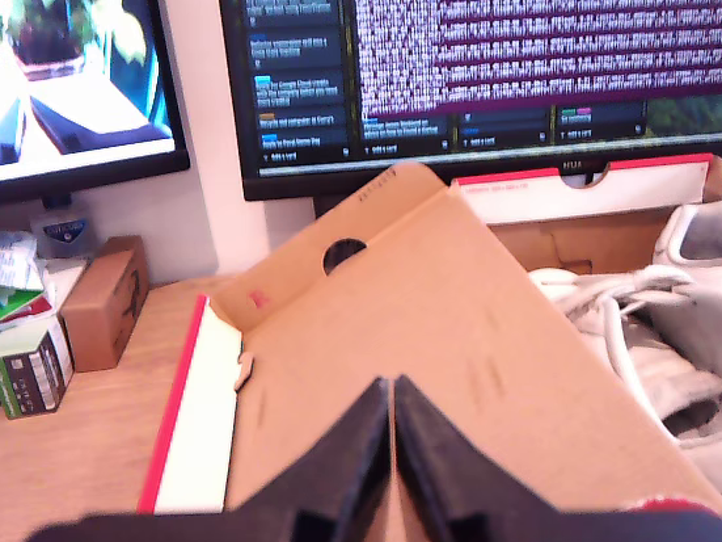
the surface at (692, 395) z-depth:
28 centimetres.
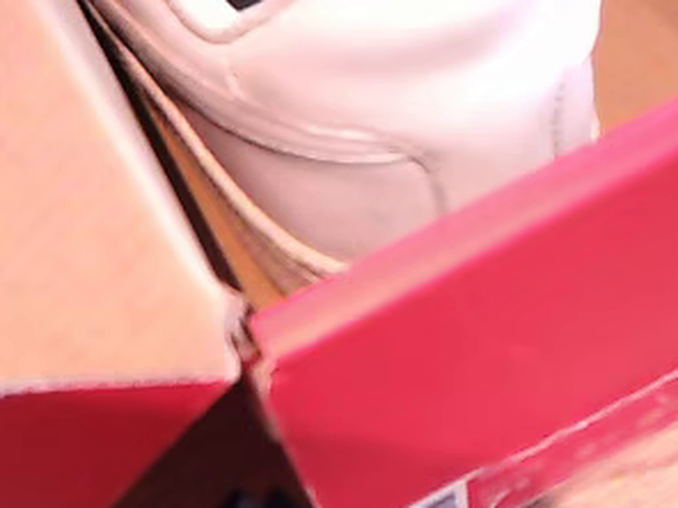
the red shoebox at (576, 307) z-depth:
13 centimetres.
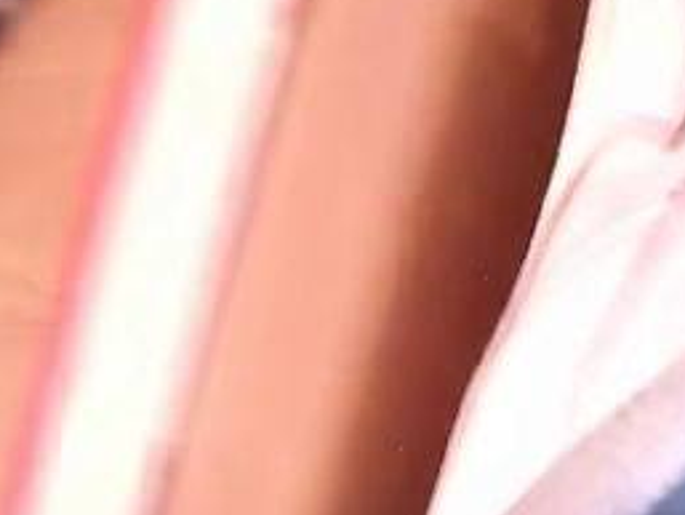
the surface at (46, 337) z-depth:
48 centimetres.
